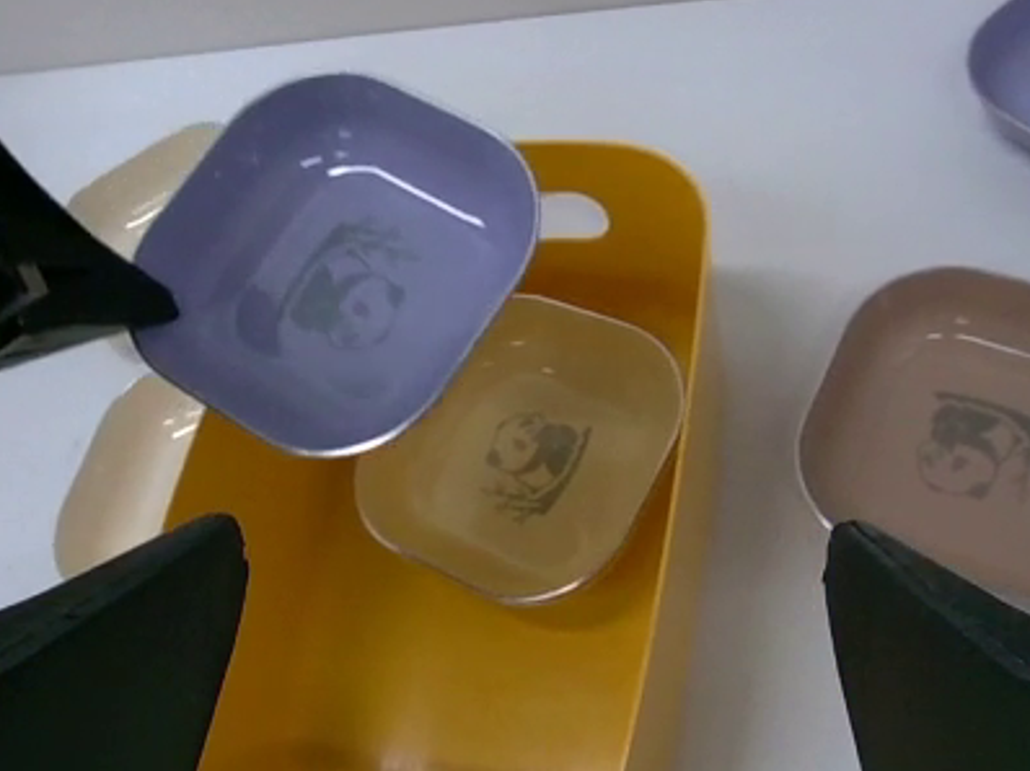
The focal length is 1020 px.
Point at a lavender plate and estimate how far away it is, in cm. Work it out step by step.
Pixel: (348, 239)
Endpoints: (225, 413), (436, 106)
Apparent span = sqrt((436 - 225)^2 + (413 - 106)^2) = 373 px
True span: about 14.3 cm
Distance from the camera = focal length * true span / apparent span = 1020 * 14.3 / 373 = 39.1 cm
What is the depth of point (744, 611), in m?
0.449
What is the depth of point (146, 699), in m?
0.116
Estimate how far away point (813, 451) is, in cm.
45.5
